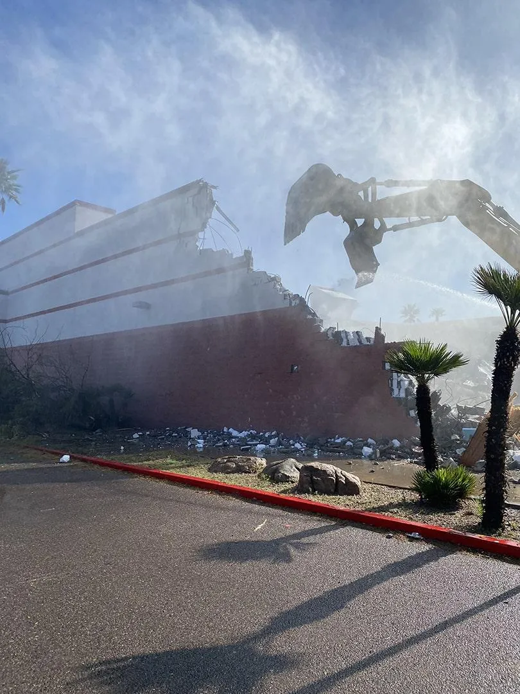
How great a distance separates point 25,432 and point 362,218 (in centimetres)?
1095

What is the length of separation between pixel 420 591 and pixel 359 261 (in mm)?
5789

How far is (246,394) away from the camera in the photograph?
43.8ft

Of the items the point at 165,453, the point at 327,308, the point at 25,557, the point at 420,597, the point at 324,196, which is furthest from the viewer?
the point at 327,308

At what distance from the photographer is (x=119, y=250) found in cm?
1900

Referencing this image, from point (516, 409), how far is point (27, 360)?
16236mm

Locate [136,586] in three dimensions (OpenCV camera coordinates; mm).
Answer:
(-896, 1735, 3691)

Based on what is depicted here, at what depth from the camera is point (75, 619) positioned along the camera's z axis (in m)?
3.16

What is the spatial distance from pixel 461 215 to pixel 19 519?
26.5 feet

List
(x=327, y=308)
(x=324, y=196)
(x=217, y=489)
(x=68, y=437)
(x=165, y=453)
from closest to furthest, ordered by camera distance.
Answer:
(x=217, y=489)
(x=324, y=196)
(x=165, y=453)
(x=68, y=437)
(x=327, y=308)

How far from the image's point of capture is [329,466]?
6992 millimetres

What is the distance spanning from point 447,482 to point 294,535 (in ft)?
6.92

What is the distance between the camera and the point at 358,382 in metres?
11.2

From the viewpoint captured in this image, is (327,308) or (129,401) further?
(327,308)

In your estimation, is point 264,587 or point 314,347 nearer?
point 264,587

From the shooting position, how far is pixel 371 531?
5176 mm

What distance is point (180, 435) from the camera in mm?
14141

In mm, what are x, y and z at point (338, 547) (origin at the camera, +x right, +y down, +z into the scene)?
(708, 1820, 4617)

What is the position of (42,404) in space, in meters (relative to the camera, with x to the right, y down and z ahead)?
(-6.48, 1.71, 15.18)

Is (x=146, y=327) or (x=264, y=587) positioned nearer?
(x=264, y=587)

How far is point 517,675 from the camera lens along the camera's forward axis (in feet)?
8.35

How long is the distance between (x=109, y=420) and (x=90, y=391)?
1.07 m

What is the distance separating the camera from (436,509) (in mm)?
5887
